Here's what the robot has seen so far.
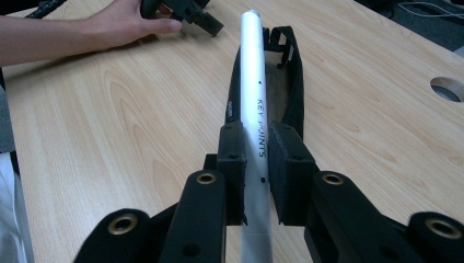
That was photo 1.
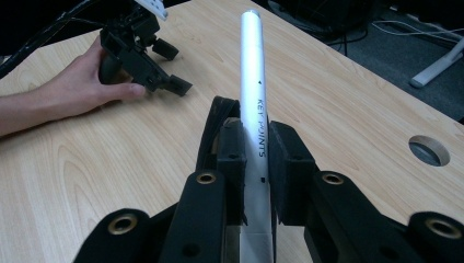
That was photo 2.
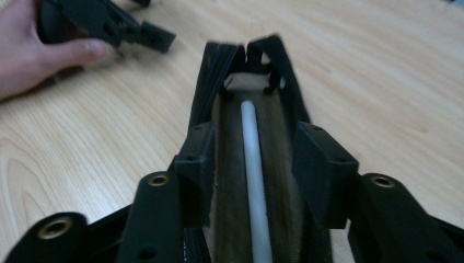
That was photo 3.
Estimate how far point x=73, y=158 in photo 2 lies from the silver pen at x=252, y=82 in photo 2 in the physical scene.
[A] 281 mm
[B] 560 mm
[A] 281 mm
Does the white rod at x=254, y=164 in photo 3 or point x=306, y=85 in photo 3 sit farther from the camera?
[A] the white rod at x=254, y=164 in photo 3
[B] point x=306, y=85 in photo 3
[B] point x=306, y=85 in photo 3
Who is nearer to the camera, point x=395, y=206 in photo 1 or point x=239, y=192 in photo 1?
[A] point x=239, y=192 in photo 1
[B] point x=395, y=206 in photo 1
[A] point x=239, y=192 in photo 1
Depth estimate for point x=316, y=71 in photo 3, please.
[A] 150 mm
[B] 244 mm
[B] 244 mm
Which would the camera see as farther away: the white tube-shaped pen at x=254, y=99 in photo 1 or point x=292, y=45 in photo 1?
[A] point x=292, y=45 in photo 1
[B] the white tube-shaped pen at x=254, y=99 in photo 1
[A] point x=292, y=45 in photo 1
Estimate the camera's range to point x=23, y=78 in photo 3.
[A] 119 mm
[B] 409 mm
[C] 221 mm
[C] 221 mm
